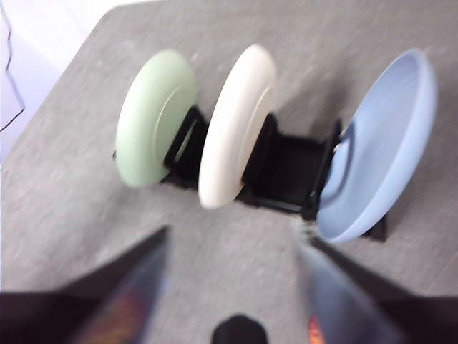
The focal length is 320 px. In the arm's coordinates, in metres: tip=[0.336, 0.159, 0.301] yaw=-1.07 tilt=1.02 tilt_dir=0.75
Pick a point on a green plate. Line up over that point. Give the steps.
Green plate: at (161, 96)
Spot straight below the gripper: (327, 333)
Error right in the image ≈ -0.147 m
Error up in the image ≈ 0.257 m
Image right, in the arm's axes = (cos(yaw), sin(yaw)) = (cos(-1.07), sin(-1.07)) = (0.480, -0.877)
Image up, in the arm's axes = (-sin(yaw), cos(yaw)) = (0.877, 0.480)
Move = error right · image right + error up · image up = -0.147 · (0.480, -0.877) + 0.257 · (0.877, 0.480) = (0.155, 0.252) m
Goal = tip + move = (0.336, 0.159) + (0.155, 0.252) = (0.491, 0.411) m
Length of the move = √(0.155² + 0.252²) = 0.296 m
Already lined up (within 0.02 m)? 0.296 ≥ 0.02, so no
